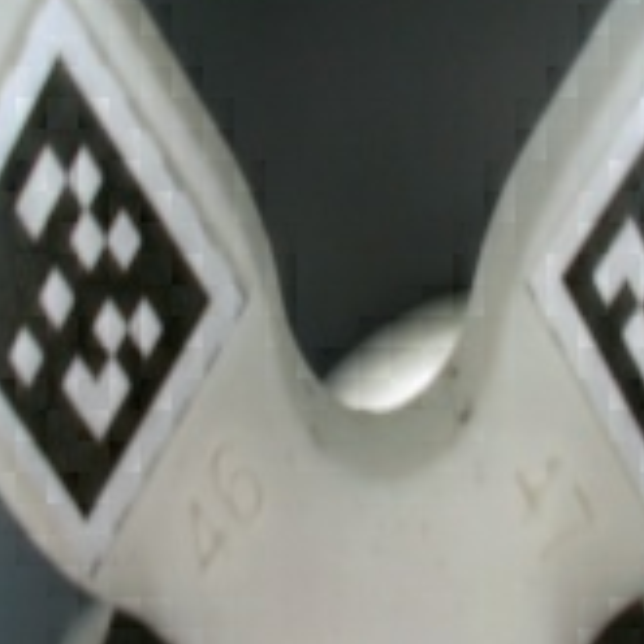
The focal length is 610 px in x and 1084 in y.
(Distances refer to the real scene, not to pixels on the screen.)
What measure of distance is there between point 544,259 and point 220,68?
115mm

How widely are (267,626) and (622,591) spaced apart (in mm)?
42

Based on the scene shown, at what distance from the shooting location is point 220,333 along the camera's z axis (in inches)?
2.54

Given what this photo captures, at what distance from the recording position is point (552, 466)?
0.068 metres

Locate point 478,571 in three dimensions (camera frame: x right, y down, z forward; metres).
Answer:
(0.018, 0.016, 0.072)

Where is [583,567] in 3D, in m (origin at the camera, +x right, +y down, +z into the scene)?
(0.030, 0.016, 0.072)

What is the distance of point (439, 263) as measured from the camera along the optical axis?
0.173 meters

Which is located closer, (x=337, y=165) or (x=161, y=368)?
(x=161, y=368)

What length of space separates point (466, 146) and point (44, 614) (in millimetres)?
145

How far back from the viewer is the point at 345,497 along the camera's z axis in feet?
0.230

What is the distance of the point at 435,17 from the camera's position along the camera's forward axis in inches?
6.32

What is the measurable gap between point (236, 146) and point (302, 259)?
0.082 ft

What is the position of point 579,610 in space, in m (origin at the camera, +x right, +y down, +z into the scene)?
(0.031, 0.019, 0.073)

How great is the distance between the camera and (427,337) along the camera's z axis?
0.580 feet

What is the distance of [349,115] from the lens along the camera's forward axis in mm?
164

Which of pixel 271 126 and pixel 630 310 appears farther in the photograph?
pixel 271 126

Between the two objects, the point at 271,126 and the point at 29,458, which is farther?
the point at 271,126

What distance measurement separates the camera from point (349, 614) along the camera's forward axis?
0.074 meters

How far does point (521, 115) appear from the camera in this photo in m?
0.166

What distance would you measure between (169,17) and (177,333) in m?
0.107

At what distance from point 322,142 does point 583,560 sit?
108 millimetres
